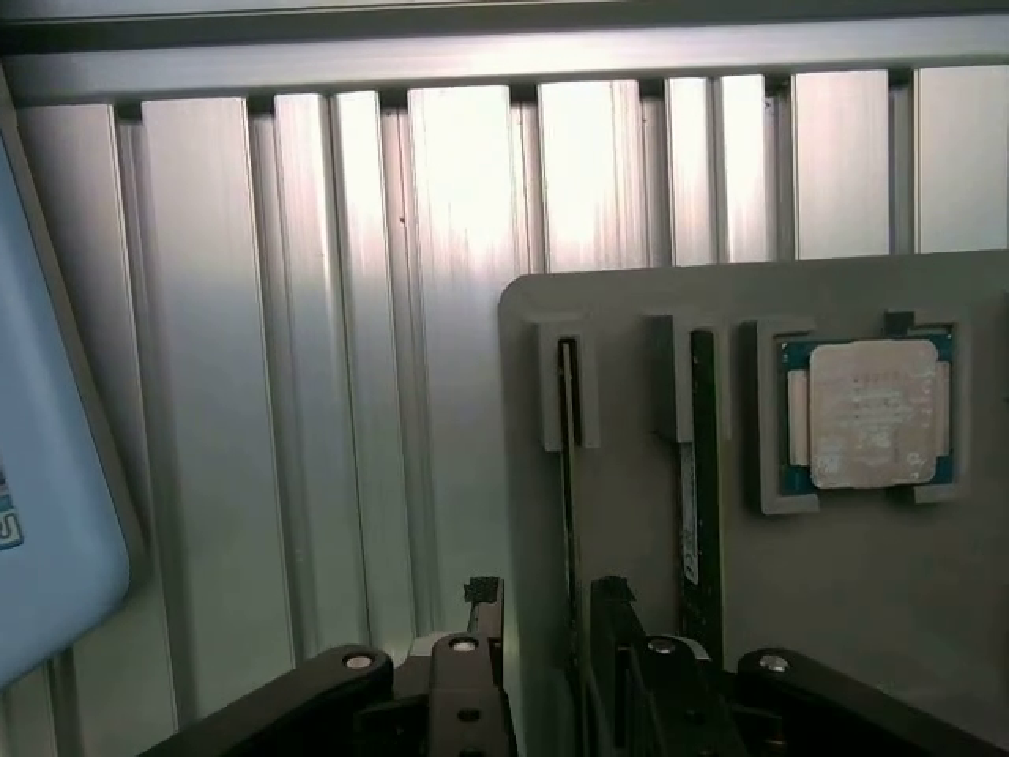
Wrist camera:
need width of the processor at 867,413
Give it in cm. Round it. Approximately 5 centimetres.
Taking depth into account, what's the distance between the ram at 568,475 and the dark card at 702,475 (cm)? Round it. roughly 4 centimetres
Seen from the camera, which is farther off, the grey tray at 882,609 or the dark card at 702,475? The grey tray is farther.
